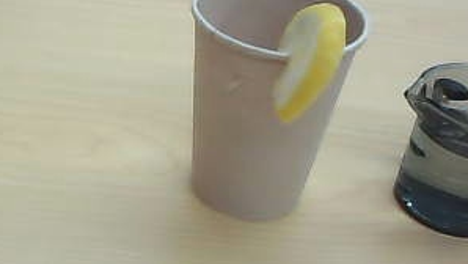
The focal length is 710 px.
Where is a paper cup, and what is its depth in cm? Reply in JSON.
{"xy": [261, 101], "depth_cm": 27.8}
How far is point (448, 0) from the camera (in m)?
0.556
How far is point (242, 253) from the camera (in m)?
0.308
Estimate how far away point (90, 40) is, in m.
0.465
